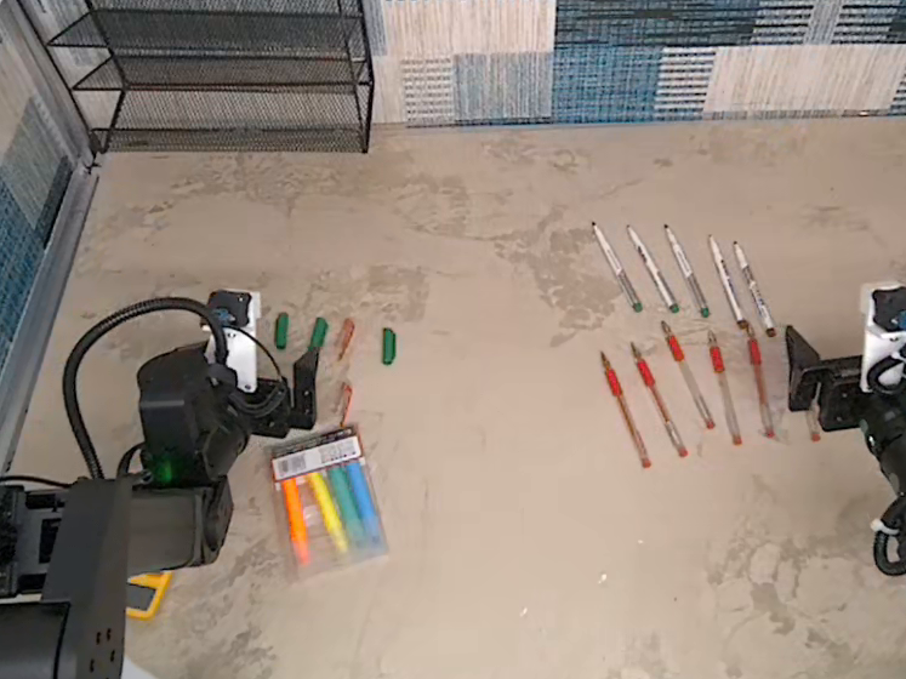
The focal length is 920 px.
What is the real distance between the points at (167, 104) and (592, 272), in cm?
60.3
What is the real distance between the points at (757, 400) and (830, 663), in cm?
25.8
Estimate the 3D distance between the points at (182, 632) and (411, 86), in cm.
68.7
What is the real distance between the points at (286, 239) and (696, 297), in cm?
49.3
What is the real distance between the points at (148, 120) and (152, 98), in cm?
3.9
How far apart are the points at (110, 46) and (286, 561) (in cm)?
64.8
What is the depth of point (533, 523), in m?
0.892
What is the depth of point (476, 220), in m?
1.135
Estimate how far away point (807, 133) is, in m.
1.222
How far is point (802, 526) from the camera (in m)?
0.893
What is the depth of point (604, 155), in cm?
121.2
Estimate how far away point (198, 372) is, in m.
0.743
